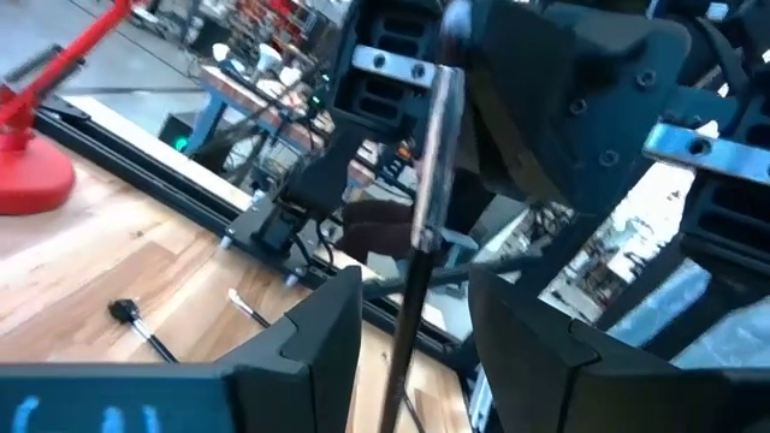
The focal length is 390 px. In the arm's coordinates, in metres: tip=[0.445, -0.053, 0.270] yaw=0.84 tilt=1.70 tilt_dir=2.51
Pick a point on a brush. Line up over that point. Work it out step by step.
Brush: at (424, 229)
Going straight down, the gripper lands at: (423, 288)
Offset right in the picture ≈ -0.013 m
Offset up in the picture ≈ -0.016 m (measured in the arm's xy plane; from this camera angle, the point appears above the landing spot)
Picture right, in the arm's axes = (cos(yaw), sin(yaw)) = (cos(0.84), sin(0.84)) = (0.667, 0.745)
Picture up, in the arm's axes = (-sin(yaw), cos(yaw)) = (-0.745, 0.667)
Move = offset right * picture right + offset up * picture up = -0.013 * (0.667, 0.745) + (-0.016) * (-0.745, 0.667) = (0.003, -0.020) m
Target = tip + move = (0.445, -0.053) + (0.003, -0.020) = (0.448, -0.073) m
Length of the move = sqrt(0.003^2 + (-0.020)^2) = 0.02022 m
Already lined up (within 0.02 m)? 0.02022 >= 0.02, so no
